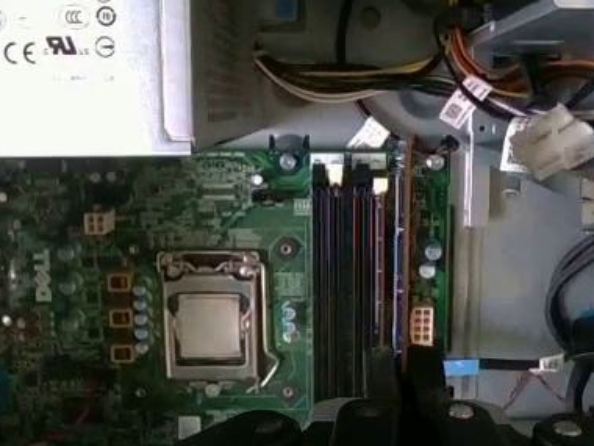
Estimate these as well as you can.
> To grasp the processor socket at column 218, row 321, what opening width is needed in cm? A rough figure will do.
5
